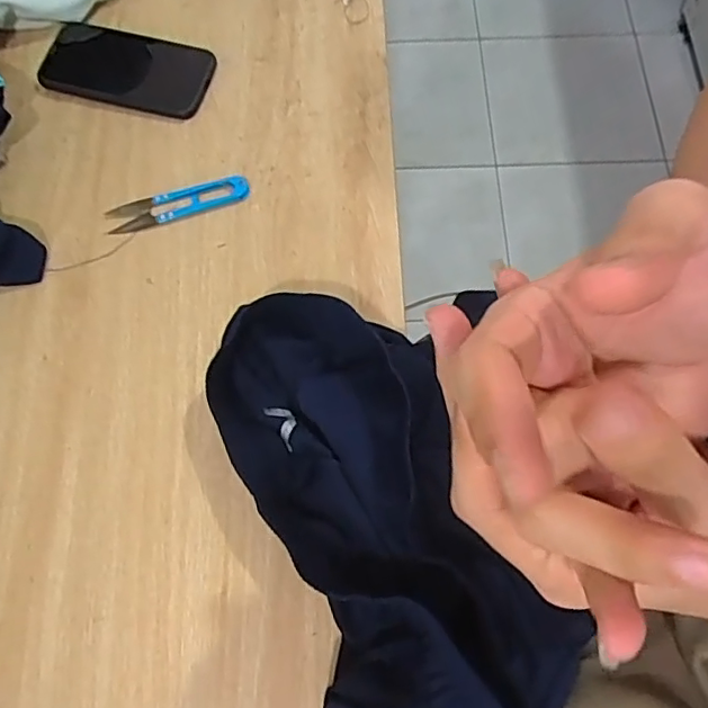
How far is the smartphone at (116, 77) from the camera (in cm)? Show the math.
Edge pixels: (47, 52), (208, 89)
Physical size across the view: about 15.1 cm
Size in pixels = sqrt((208 - 47)^2 + (89 - 52)^2) = 165 px
Focal length: about 630 px
Depth = focal length * physical size / size in pixels = 630 * 15.1 / 165 = 57.7 cm
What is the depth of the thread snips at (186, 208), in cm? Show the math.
Edge pixels: (110, 229), (250, 191)
Physical size across the view: about 12.2 cm
Size in pixels = sqrt((250 - 110)^2 + (229 - 191)^2) = 145 px
Depth = focal length * physical size / size in pixels = 630 * 12.2 / 145 = 53.0 cm
